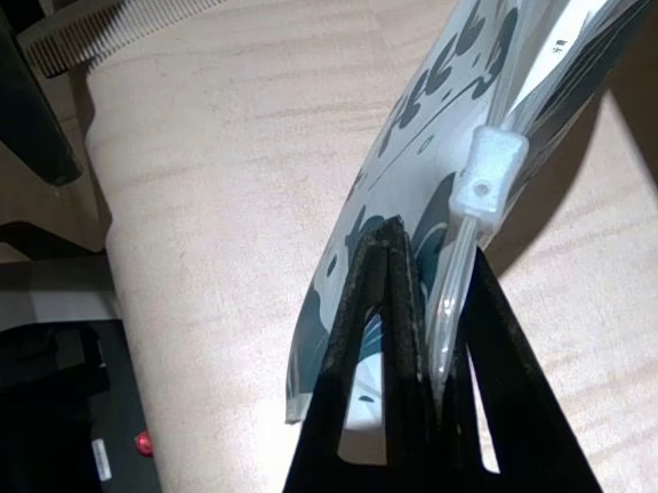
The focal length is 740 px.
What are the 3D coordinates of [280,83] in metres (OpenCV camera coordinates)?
(-0.019, -0.065, 0.299)

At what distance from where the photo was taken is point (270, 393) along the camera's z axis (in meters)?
0.26

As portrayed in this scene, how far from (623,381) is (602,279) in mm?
38

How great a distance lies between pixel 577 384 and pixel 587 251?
5.0 centimetres

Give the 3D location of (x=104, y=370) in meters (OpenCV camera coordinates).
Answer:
(-0.251, 0.140, 0.832)

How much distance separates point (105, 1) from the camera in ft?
1.04

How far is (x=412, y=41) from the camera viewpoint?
0.999 feet

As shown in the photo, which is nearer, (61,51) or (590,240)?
(590,240)

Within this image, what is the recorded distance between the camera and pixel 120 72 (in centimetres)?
30.5

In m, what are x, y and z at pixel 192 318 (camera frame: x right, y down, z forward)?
(-0.049, 0.027, 0.268)

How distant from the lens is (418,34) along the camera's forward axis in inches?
12.04

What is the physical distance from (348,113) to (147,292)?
10.4cm

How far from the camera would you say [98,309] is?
82.2 cm

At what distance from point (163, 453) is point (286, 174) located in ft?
0.37

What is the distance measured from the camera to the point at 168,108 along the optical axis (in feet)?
0.98

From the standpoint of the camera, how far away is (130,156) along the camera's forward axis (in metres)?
0.29

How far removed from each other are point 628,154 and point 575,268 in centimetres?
5.4

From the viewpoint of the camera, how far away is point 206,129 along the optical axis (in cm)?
29.3

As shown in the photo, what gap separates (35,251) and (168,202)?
0.66 meters

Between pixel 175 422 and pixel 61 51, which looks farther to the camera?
pixel 61 51

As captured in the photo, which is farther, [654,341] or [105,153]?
[105,153]
